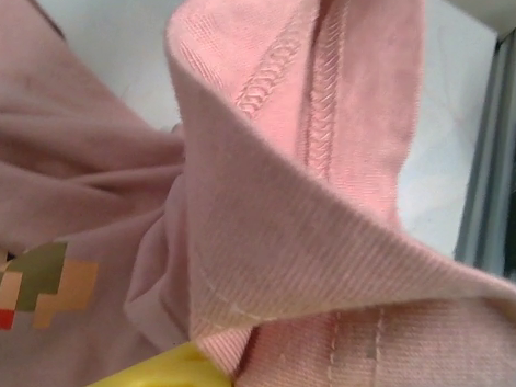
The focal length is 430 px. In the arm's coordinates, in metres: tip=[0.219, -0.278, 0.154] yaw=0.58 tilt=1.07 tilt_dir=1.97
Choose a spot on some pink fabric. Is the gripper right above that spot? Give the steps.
Pink fabric: pixel (258, 246)
Going straight down, the gripper lands at: (240, 353)
Offset right in the picture ≈ -0.011 m (measured in the arm's xy plane; from this camera angle, the point appears right of the landing spot)
Offset up in the picture ≈ 0.003 m
Picture right, in the arm's axes = (cos(yaw), sin(yaw)) = (cos(0.58), sin(0.58)) = (0.836, 0.548)
Picture up, in the arm's axes = (-sin(yaw), cos(yaw)) = (-0.548, 0.836)
Move = offset right × picture right + offset up × picture up = -0.011 × (0.836, 0.548) + 0.003 × (-0.548, 0.836) = (-0.011, -0.004) m
Target = tip + move = (0.219, -0.278) + (-0.011, -0.004) = (0.208, -0.282) m
Distance to move = √((-0.011)² + (-0.004)²) = 0.012 m
Lined up (within 0.02 m)? 0.012 < 0.02, so yes
